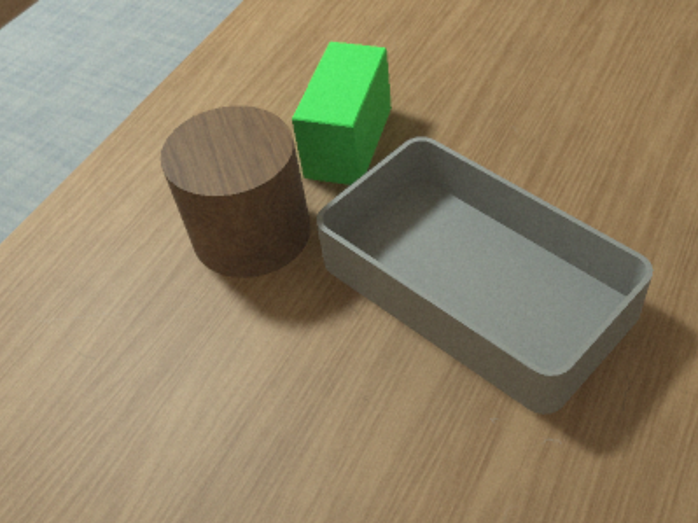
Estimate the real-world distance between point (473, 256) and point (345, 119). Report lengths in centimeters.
8.1
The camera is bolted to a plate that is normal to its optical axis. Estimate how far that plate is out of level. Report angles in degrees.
41
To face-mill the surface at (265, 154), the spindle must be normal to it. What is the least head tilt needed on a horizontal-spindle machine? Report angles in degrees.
90
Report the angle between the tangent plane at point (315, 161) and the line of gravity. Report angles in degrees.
0
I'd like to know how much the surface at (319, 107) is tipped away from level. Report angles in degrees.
0
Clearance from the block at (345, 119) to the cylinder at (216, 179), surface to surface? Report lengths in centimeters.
1.3
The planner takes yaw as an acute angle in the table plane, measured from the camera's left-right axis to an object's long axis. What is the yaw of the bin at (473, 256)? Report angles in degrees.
44
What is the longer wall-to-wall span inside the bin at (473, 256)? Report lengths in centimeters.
11.9
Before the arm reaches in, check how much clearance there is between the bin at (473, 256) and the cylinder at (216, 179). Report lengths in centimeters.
1.1
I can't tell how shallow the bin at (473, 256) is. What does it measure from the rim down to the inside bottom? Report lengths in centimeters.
2.4
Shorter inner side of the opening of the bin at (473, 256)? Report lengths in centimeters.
6.5
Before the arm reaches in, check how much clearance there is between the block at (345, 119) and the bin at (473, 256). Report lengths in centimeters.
1.7
